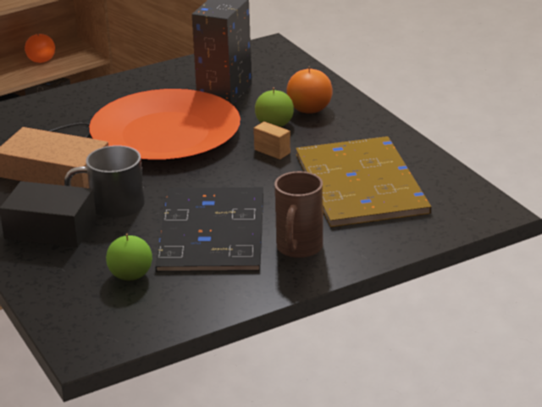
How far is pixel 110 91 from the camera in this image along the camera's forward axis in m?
2.391

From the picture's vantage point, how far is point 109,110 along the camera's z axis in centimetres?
228.3

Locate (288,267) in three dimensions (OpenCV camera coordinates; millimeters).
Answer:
(25, 92, 1884)

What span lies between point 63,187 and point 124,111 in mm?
341

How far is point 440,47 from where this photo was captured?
4770 millimetres

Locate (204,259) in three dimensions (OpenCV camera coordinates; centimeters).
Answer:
(-9.6, 8.0, 189.1)

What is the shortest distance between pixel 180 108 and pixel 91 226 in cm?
39.4

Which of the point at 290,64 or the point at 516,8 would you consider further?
the point at 516,8

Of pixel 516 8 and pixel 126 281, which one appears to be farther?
pixel 516 8

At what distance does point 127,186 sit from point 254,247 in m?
0.228

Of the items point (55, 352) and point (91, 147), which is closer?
point (55, 352)

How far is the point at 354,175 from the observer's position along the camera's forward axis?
2081 millimetres

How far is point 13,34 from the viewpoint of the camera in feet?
10.860

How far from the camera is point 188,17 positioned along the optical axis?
299.1 cm

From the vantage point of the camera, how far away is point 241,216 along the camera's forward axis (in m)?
1.988

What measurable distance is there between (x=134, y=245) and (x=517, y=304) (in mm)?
1775

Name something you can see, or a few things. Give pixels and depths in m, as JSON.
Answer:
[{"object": "book", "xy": [363, 181], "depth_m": 2.062}]

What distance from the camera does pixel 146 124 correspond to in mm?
2267
